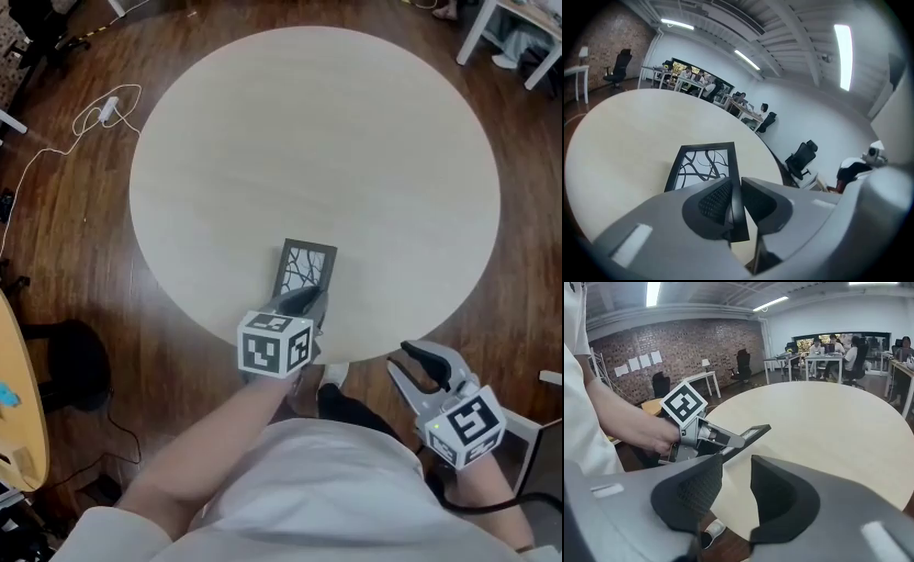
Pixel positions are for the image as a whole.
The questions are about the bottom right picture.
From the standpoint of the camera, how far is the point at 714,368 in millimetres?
2872

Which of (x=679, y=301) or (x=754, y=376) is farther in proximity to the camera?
(x=754, y=376)

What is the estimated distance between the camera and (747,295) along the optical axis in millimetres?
1859

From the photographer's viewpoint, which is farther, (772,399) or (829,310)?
(829,310)

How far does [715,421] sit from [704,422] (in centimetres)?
33.5

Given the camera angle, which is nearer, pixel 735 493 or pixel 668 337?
pixel 735 493

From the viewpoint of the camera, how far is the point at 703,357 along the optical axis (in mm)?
2556

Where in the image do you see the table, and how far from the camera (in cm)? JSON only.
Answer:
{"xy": [832, 423], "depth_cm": 36.0}

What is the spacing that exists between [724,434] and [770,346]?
472.9cm

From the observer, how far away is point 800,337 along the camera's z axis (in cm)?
298.1

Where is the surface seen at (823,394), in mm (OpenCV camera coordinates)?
(449, -130, 537)

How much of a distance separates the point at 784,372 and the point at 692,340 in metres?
2.88

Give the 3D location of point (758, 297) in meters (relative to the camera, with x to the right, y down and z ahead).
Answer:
(0.533, -3.364, 2.167)

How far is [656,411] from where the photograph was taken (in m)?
0.81

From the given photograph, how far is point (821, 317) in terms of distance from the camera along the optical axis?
213.8 cm

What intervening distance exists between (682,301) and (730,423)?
284.9 centimetres

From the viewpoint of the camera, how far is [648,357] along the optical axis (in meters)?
1.78

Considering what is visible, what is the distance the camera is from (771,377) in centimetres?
335.2
